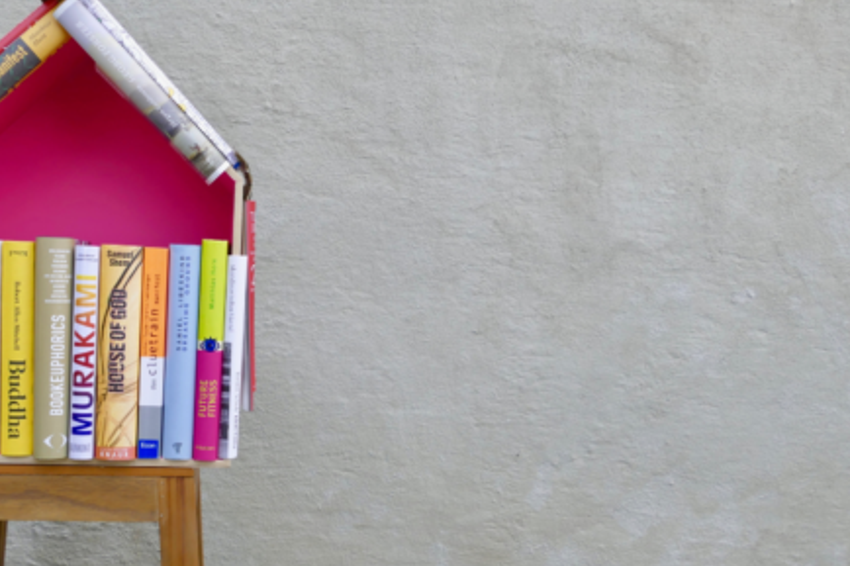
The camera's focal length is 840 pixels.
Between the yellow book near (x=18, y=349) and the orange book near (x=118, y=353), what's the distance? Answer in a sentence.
The actual distance between the yellow book near (x=18, y=349) and the orange book near (x=118, y=353) is close to 9 cm.

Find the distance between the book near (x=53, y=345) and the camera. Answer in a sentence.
Looking through the camera, the book near (x=53, y=345) is about 79 cm away.

